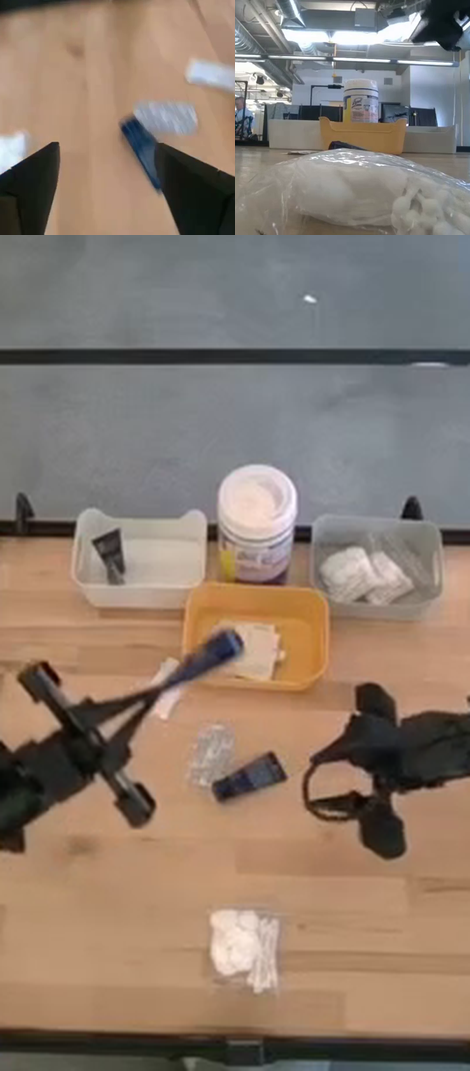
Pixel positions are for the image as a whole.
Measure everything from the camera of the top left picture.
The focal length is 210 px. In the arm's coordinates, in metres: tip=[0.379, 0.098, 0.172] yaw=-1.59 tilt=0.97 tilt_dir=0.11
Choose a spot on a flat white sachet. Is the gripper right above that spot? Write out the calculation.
Flat white sachet: pixel (213, 73)
Where the gripper would land: (124, 214)
Error right in the image ≈ 0.163 m
Error up in the image ≈ 0.209 m
Image right, in the arm's axes = (cos(yaw), sin(yaw)) = (cos(-1.59), sin(-1.59)) = (-0.019, -1.000)
Image up, in the arm's axes = (-sin(yaw), cos(yaw)) = (1.000, -0.019)
Move = error right × image right + error up × image up = 0.163 × (-0.019, -1.000) + 0.209 × (1.000, -0.019) = (0.206, -0.167) m
Target = tip + move = (0.379, 0.098) + (0.206, -0.167) = (0.585, -0.069) m
Length of the move = √(0.206² + (-0.167)²) = 0.265 m
Lined up (within 0.02 m)? 0.265 ≥ 0.02, so no
